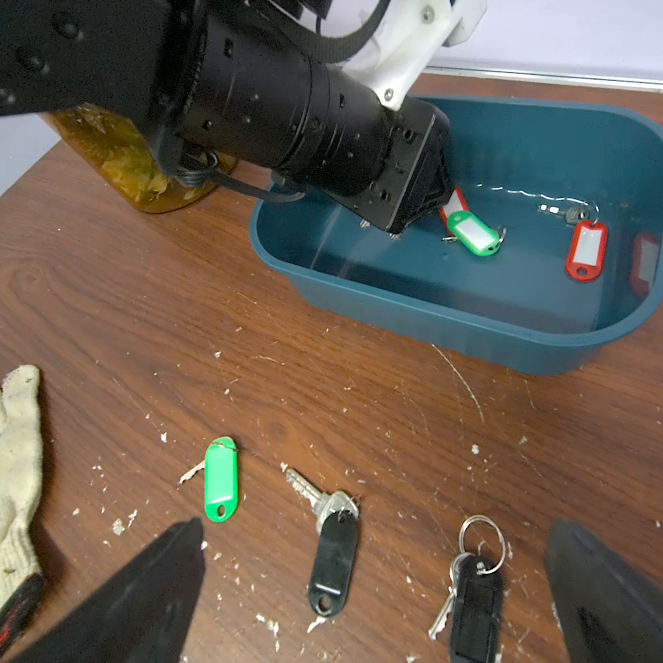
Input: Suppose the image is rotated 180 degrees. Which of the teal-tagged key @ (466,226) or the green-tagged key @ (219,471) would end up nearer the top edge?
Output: the green-tagged key
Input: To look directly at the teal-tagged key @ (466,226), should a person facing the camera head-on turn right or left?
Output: left
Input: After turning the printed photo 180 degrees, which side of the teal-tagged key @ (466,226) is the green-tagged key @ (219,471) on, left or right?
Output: right
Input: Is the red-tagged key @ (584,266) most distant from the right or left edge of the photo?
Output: left
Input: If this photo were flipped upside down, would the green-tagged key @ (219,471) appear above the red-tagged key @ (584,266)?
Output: yes
